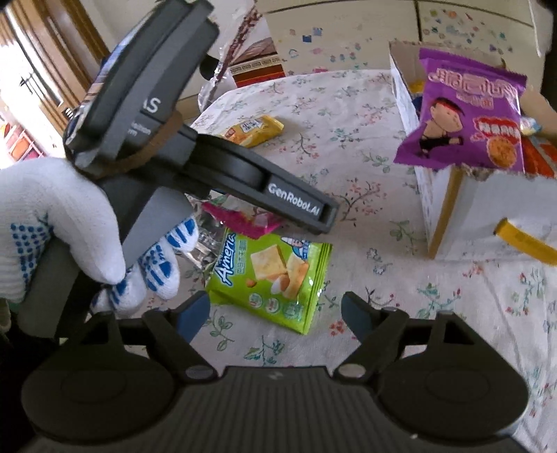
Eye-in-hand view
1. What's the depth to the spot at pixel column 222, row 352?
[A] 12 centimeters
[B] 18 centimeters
B
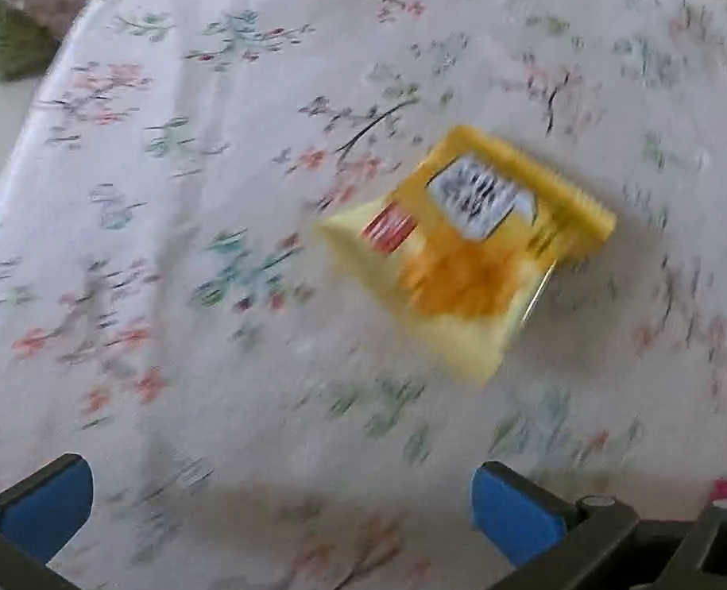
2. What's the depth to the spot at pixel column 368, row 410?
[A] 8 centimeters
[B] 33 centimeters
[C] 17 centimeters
C
